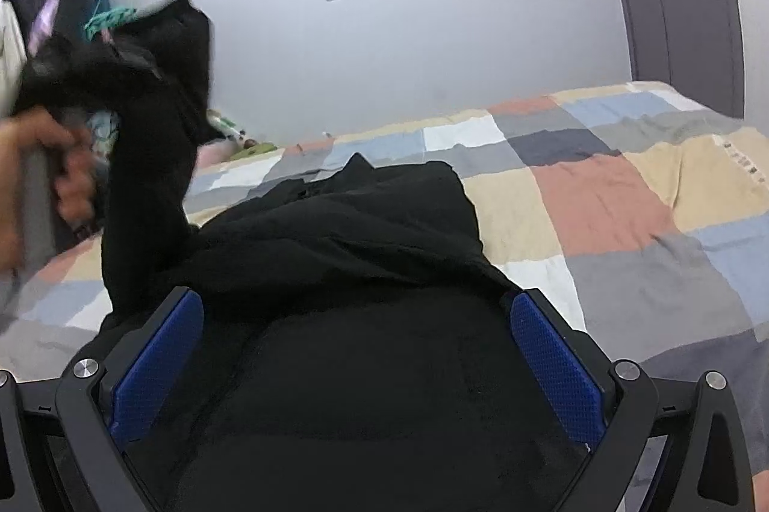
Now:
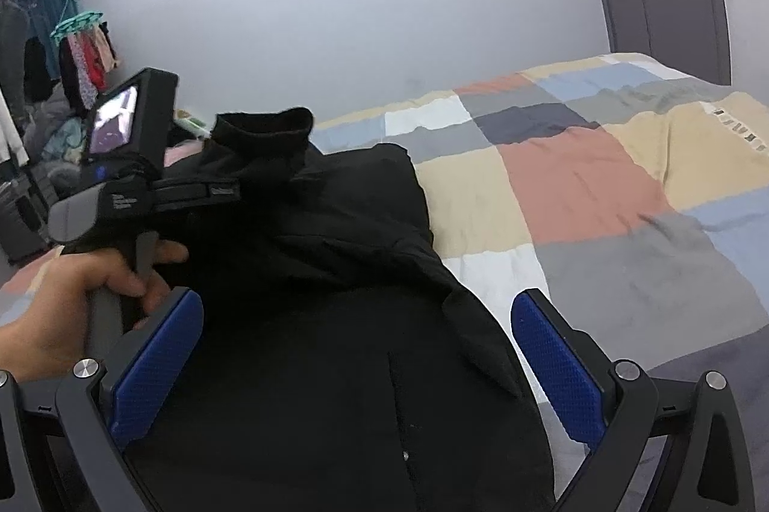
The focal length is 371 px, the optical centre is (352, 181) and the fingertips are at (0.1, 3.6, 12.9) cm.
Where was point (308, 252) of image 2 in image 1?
[383, 256]
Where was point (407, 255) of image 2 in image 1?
[472, 262]
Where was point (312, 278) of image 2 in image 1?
[385, 278]
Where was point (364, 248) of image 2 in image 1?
[431, 254]
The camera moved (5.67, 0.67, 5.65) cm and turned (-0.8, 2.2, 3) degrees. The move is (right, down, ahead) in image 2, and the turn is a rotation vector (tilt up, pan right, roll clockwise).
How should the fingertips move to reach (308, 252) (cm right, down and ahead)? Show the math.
In image 1: (383, 256)
Lens distortion: small
With the camera's turn undone = (383, 256) rotated by (0.8, -2.2, -3) degrees = (372, 249)
Shift in x = 372 − 308 = 64 px
Pixels from centre = 372 − 352 = 20 px
Depth = (focal length × move right − pixels from centre × move ahead) / shift = (371 × 5.67 − 20 × 5.65) / 64 = (2103.57 − 113) / 64 = 1990.57 / 64 = 31.1 cm
Right of the camera ≈ -3.8 cm
Down from the camera ≈ 6.1 cm
Offset = (right, down, depth) − fingertips = (-3.8, 6.1, 31.1) − (0.1, 3.6, 12.9) = (-3.9, 2.5, 18.2) cm
Would the fingertips close on that exact spot? no
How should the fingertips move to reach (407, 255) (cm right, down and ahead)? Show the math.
In image 1: (472, 262)
Lens distortion: too large to triangulate
Depth by eye ≈ 28.4 cm
Right of the camera ≈ 4.3 cm
Down from the camera ≈ 5.8 cm
Offset = (right, down, depth) − fingertips = (4.3, 5.8, 28.4) − (0.1, 3.6, 12.9) = (4.2, 2.2, 15.5) cm
Would the fingertips close on that exact spot? no
